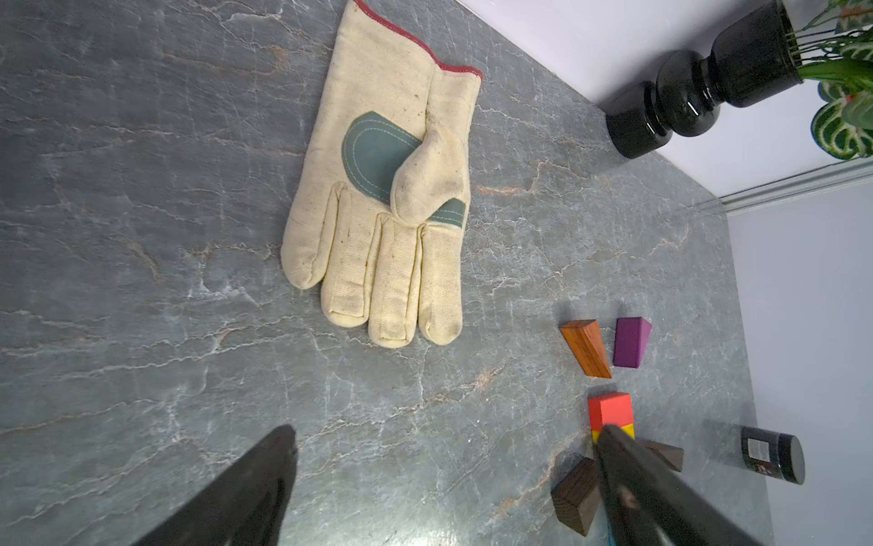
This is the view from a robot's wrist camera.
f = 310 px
fingertip aim correction toward the glove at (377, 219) (metres; positive means right and up): (-0.046, 0.016)
the red block at (610, 410) lateral offset from jaws (metres; use signs: + is right): 0.185
fingertips to the red block at (610, 410) along approach axis (metres): 0.170
forward reach from the gripper tips to the glove (metres): 0.156
